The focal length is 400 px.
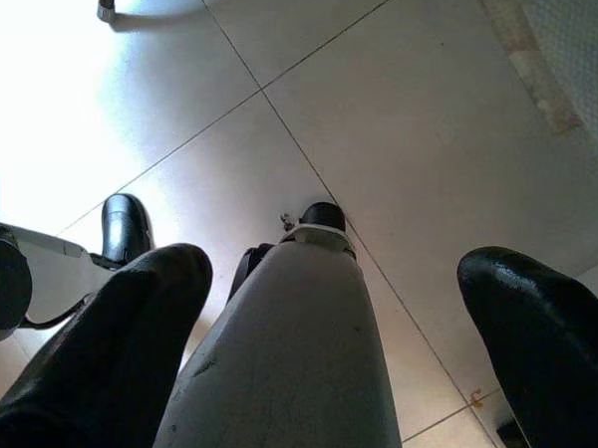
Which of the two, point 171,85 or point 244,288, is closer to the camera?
point 244,288

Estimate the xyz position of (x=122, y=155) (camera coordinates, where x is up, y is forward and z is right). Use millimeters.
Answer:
(106, 613, -272)

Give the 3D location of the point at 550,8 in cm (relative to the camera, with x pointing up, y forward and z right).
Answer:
(28.7, 52.4, 33.5)

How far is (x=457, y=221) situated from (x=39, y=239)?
51.1 centimetres

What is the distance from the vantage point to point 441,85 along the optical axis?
0.556 metres

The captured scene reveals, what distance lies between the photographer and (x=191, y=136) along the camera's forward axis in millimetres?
600

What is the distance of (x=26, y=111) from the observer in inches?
24.34

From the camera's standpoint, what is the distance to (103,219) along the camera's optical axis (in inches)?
24.29

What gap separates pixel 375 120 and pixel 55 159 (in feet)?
1.631

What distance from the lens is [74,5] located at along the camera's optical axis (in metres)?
0.592

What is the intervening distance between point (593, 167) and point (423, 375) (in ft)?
1.255

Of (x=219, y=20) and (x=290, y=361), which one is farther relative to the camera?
(x=219, y=20)

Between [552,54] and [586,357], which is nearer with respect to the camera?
[586,357]

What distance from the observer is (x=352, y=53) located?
56.3 centimetres

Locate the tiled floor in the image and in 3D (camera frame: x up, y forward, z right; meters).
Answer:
[430, 125], at (0.140, 0.563, 0.186)

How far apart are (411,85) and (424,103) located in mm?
31

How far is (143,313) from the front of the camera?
0.070 metres

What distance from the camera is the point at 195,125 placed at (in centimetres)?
59.8
